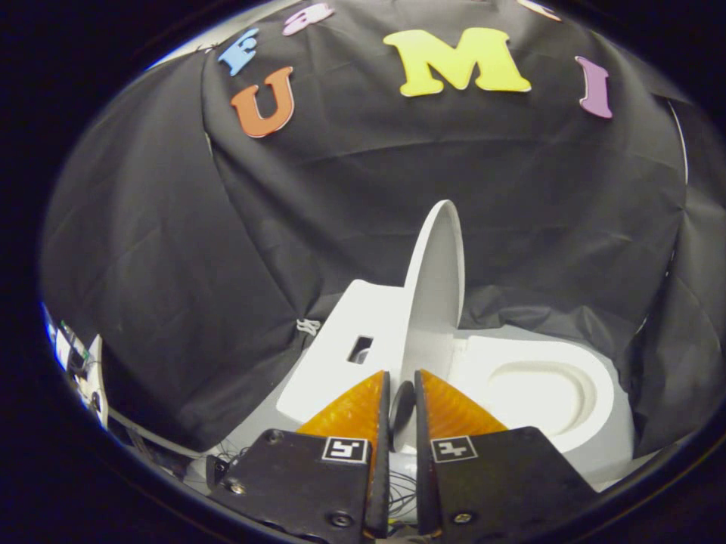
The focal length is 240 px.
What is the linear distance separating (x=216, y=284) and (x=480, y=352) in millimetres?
1197

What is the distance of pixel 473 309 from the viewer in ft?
3.874

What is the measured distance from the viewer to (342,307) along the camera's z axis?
0.506 meters

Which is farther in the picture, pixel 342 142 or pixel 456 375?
pixel 342 142

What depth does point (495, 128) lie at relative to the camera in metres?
0.559

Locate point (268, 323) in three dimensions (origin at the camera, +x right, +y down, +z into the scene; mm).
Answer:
(-556, 327, 1302)

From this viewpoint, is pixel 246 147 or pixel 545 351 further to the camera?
pixel 246 147

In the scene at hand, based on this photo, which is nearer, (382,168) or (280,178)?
(382,168)

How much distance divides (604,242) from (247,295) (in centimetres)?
170.3

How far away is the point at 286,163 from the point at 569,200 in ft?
3.964

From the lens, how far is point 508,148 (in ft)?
1.937

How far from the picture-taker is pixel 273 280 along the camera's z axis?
1336 mm

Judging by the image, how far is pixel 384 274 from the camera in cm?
121.8

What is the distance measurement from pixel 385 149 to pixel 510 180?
1.528 ft

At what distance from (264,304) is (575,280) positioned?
1589 millimetres

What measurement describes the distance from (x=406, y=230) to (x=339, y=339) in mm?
692

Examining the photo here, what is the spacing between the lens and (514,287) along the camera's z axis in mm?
973

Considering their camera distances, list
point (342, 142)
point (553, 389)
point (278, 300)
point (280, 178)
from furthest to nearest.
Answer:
point (278, 300), point (280, 178), point (342, 142), point (553, 389)

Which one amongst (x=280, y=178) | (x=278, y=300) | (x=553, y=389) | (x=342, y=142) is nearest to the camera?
(x=553, y=389)

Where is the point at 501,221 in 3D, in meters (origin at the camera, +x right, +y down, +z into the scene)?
(0.506, -0.225, 0.787)

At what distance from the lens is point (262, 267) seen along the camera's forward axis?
1.270 metres

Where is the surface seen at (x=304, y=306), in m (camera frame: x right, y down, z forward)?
(-0.370, 0.241, 1.478)

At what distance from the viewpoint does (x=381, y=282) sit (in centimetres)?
127.3
